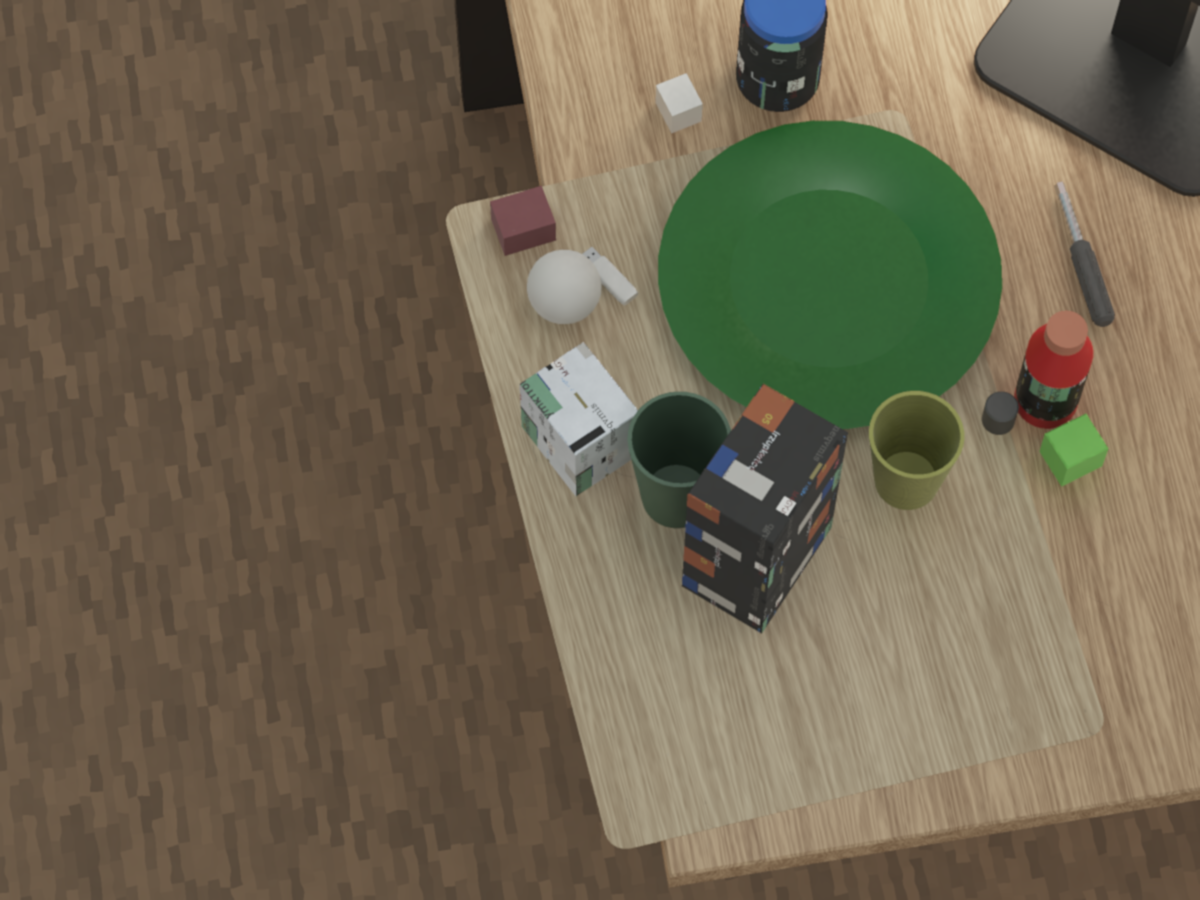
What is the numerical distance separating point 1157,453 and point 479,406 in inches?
41.81

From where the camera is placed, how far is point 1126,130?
8.506 ft

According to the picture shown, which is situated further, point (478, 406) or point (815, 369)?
point (478, 406)

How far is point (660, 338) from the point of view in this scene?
2531mm

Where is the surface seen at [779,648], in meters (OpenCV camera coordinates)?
(0.132, 0.146, 2.431)

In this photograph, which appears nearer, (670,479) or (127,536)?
(670,479)

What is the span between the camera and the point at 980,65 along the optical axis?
2.616 meters

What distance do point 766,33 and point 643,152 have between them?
0.501 ft

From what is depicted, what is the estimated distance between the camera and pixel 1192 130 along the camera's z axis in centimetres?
259.3

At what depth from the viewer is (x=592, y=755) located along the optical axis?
7.867 ft

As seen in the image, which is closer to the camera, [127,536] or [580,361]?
[580,361]

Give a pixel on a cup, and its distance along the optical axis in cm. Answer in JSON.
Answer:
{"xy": [913, 447], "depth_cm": 248.2}

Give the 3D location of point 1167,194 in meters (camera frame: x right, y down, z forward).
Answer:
(0.443, -0.199, 2.581)

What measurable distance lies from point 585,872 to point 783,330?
0.858 metres

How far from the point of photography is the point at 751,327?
2.530 meters

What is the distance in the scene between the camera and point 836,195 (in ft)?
8.449

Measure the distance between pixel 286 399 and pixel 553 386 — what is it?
1.022m

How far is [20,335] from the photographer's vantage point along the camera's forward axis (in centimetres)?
343.6
